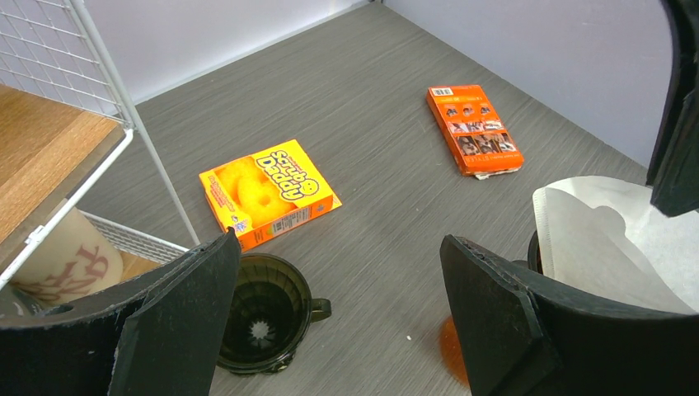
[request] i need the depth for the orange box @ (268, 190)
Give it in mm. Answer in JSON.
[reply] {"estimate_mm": 437}
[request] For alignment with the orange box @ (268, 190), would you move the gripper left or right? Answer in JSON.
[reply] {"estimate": "left"}
